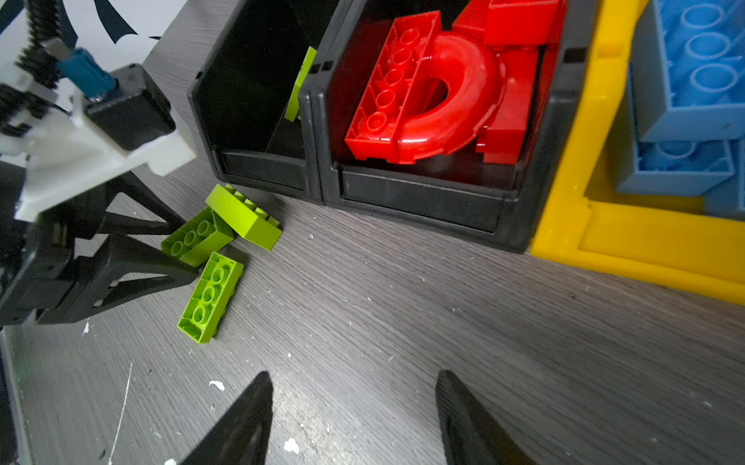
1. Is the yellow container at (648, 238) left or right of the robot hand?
right
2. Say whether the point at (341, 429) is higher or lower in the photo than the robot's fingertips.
lower
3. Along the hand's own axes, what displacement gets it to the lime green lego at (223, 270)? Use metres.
left by 0.109 m / down by 0.036 m / forward by 0.122 m
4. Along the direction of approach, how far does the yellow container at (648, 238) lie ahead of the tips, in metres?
approximately 0.026 m
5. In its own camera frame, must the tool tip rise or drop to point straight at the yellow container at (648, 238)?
up
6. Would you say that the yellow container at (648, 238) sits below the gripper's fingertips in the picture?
no
